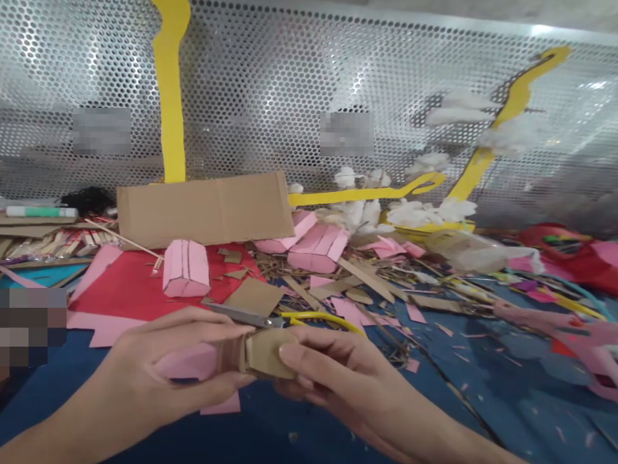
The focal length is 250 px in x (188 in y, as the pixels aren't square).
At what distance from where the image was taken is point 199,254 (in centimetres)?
36.7

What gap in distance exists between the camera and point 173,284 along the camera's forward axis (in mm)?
297

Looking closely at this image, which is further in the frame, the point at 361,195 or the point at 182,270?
the point at 361,195

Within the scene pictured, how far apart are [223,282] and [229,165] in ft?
1.04

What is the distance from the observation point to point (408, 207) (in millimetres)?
626

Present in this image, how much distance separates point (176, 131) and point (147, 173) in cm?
17.8

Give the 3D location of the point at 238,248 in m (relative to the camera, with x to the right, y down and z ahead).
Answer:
(-0.133, 0.043, 0.470)

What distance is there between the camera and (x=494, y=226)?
84.7cm

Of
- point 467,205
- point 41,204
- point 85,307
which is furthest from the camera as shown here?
point 467,205

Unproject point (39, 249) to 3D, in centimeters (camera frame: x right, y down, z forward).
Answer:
(-41.7, 3.7, 28.6)

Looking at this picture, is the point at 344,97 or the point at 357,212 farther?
the point at 357,212

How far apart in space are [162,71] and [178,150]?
0.15m

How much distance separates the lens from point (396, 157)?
612 millimetres

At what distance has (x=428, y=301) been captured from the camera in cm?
47.4

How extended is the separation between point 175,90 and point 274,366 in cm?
48.6

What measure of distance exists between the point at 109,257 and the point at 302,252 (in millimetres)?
331

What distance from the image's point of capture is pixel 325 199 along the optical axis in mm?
570

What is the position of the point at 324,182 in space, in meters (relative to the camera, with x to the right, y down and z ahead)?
(0.030, -0.144, 0.593)

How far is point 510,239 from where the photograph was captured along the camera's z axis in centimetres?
84.9

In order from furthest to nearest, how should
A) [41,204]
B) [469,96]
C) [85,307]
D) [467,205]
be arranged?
[467,205] → [469,96] → [41,204] → [85,307]

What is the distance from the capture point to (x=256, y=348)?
18.4cm

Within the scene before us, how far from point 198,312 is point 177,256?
0.18 meters
